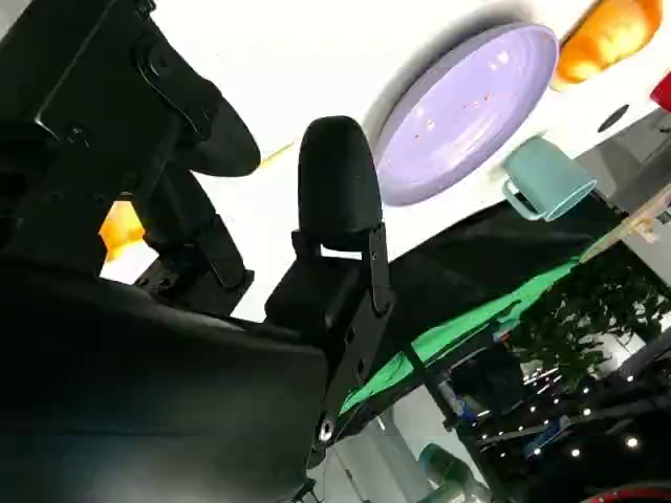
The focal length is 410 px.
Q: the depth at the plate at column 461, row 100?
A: 37 cm
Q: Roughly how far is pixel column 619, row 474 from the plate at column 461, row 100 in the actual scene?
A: 538 cm
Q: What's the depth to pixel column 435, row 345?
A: 100 cm
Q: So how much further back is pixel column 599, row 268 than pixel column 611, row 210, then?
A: 204 cm
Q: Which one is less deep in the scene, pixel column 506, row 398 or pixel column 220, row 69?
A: pixel column 220, row 69
